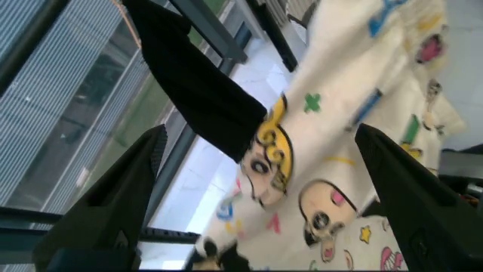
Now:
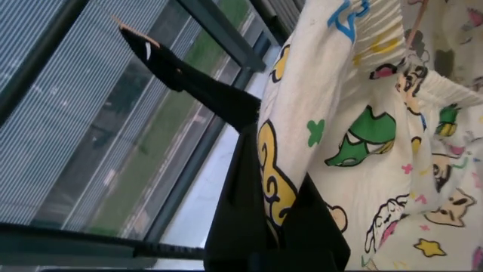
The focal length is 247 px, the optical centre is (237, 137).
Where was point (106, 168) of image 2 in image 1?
[77, 164]
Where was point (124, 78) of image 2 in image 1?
[96, 69]
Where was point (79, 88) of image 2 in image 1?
[46, 78]
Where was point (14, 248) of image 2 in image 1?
out of view
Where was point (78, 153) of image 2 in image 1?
[46, 149]
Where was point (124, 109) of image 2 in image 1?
[95, 103]
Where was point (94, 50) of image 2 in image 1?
[62, 38]
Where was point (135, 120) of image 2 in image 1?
[108, 114]
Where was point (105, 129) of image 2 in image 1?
[77, 122]
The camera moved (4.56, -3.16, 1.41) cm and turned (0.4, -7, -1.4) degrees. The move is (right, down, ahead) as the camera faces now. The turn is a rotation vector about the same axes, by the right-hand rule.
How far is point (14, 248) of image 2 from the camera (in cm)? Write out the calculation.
In image 1: out of view, so can't triangulate
Estimated depth ~ 97.8 cm
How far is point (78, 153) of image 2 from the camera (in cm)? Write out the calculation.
In image 1: (46, 149)
Lens distortion: small
Without the rotation = (46, 149) rotated by (-0.4, 7, 1.4) degrees = (90, 146)
Disparity in x = 90 - 78 = 12 px
Pixels from centre = 90 - 237 = -147 px
Depth = (focal length * move right - pixels from centre * move ahead) / disparity = (247 * 4.56 - (-147) * 1.41) / 12 = (1126.32 - (-207.27)) / 12 = 1333.59 / 12 = 111.1 cm
